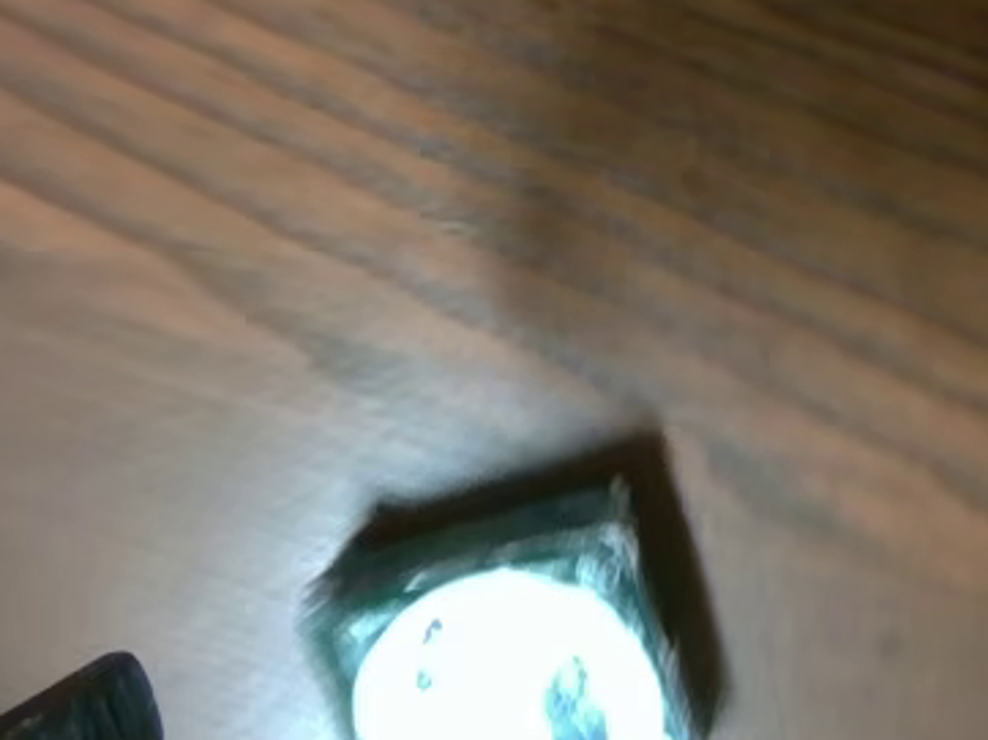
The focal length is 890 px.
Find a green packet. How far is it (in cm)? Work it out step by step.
Location: (481, 623)
Edges: (342, 731), (674, 654)
Size in pixels = √((674 − 342)² + (731 − 654)²) = 341 px
Physical size ≈ 6.2 cm
Distance = focal length × physical size / size in pixels = 890 × 6.2 / 341 = 16.2 cm
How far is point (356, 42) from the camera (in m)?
0.160
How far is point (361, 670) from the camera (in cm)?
15.6
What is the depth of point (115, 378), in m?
0.175
